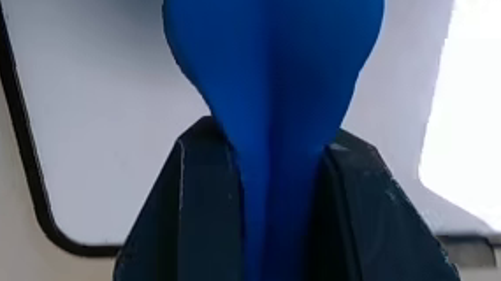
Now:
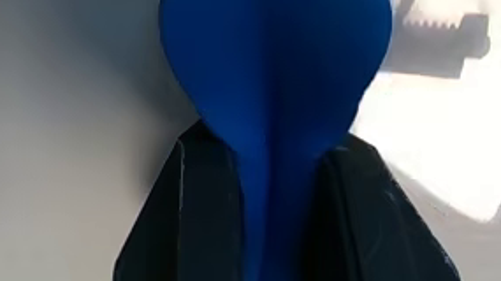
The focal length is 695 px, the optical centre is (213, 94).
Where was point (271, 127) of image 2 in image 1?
moved
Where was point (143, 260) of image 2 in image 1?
on the gripper
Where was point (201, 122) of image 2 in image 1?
on the gripper
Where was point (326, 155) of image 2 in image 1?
on the gripper
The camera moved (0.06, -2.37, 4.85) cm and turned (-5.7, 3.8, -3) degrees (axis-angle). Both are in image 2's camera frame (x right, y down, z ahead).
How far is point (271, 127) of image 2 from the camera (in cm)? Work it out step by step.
In image 1: it moved, so can't triangulate
Depth by eye ≈ 10.6 cm
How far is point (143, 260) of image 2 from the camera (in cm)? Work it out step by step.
In image 1: it moves with the camera, so can't triangulate
Depth by eye ≈ 8.7 cm
